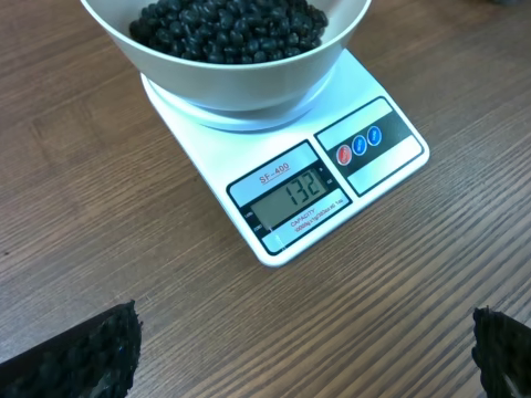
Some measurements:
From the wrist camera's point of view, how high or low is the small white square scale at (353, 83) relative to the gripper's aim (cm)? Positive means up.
+3.1

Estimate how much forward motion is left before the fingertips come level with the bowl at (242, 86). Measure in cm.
12.2

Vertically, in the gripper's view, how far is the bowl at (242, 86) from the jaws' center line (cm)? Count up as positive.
+4.3

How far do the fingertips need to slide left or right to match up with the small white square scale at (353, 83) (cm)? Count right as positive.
+3.0

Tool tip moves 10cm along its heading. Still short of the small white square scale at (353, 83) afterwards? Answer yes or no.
yes

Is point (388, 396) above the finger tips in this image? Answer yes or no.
no

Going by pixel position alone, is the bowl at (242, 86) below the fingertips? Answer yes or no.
no

